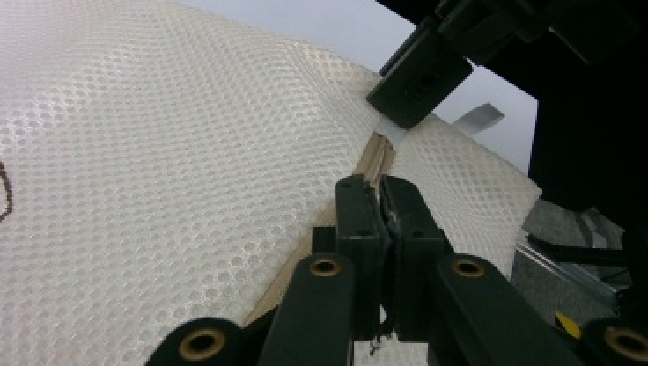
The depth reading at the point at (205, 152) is 181 millimetres.
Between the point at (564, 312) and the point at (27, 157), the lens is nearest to the point at (27, 157).
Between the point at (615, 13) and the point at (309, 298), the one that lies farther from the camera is the point at (615, 13).
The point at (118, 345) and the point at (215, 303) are 33 millimetres apart.
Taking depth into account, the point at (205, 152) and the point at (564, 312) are 1283 millimetres apart.
